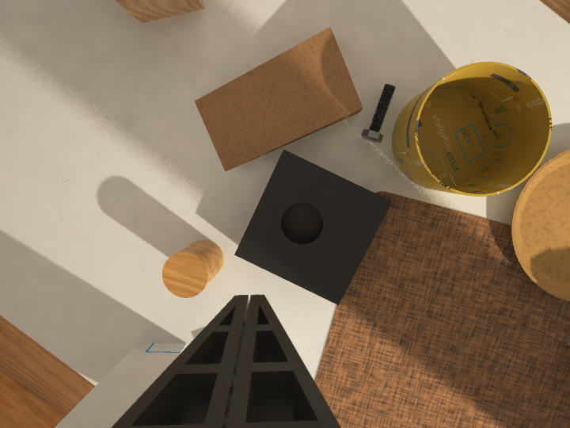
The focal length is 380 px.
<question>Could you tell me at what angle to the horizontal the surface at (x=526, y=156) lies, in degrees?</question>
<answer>90</answer>
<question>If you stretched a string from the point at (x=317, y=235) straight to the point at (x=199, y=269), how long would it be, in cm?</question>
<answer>10</answer>
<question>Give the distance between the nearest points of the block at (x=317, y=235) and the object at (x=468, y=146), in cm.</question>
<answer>3</answer>
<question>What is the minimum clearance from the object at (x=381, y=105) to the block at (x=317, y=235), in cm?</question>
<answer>4</answer>
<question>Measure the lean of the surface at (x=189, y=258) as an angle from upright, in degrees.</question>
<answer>89</answer>
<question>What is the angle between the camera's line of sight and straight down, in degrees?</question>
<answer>7</answer>
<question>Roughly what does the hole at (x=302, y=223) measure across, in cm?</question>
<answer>3</answer>
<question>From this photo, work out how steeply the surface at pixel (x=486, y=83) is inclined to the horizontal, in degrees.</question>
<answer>90</answer>
